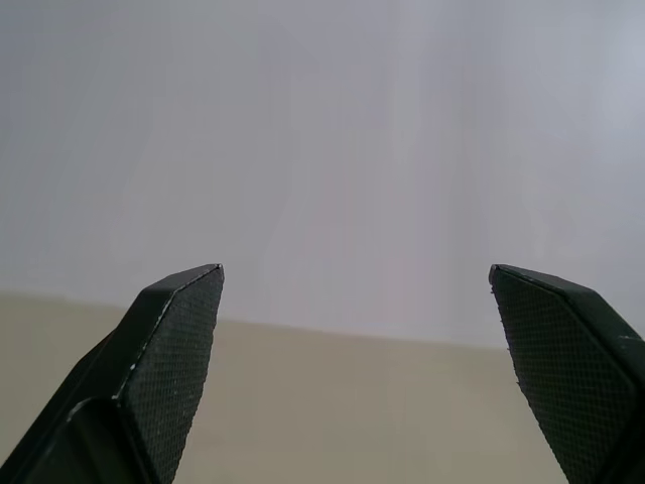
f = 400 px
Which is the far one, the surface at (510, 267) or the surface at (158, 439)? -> surface at (510, 267)
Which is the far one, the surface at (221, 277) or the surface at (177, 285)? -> surface at (221, 277)
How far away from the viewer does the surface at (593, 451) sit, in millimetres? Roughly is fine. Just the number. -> 65
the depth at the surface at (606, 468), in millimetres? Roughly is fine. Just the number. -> 63
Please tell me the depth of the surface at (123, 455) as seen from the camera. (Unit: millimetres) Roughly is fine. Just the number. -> 61
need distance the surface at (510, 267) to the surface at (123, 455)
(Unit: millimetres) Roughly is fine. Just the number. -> 92
